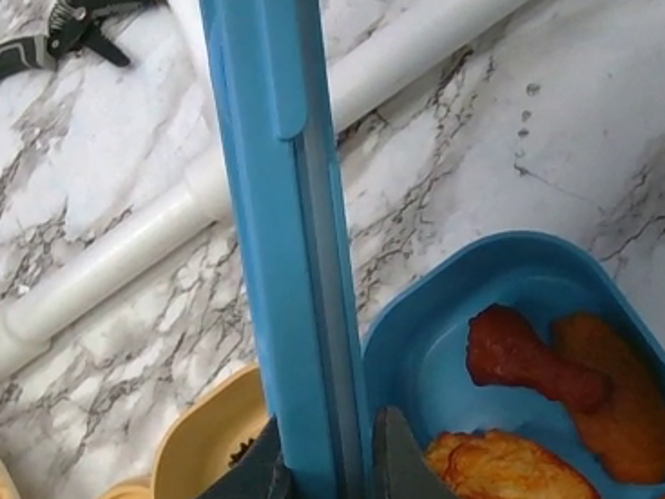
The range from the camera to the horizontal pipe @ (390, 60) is 30.8 centimeters.
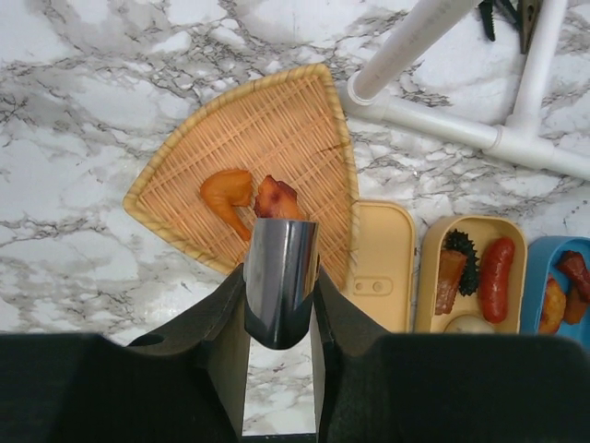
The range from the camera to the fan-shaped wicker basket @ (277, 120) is 36.7 centimeters.
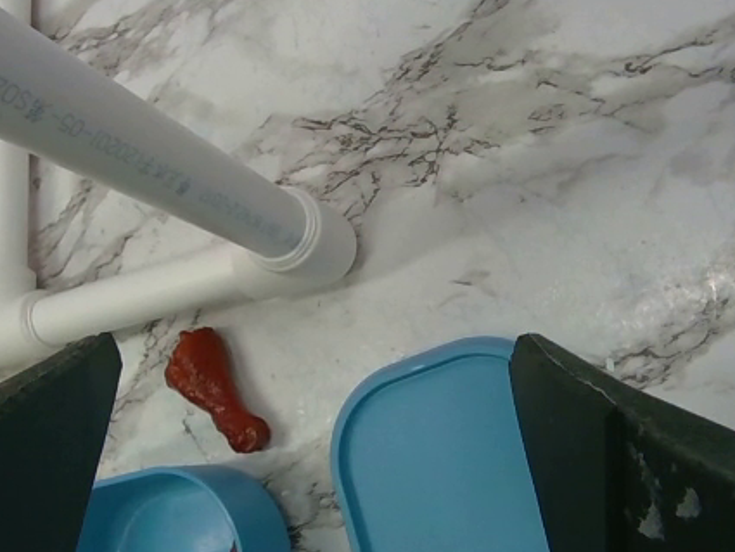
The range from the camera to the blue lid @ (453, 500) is 25.5 centimeters.
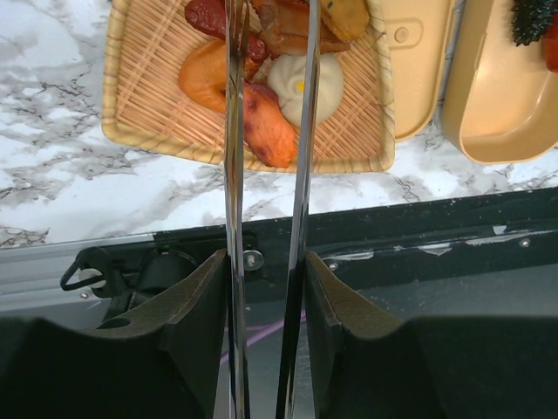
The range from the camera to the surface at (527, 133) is 32.0 centimeters.
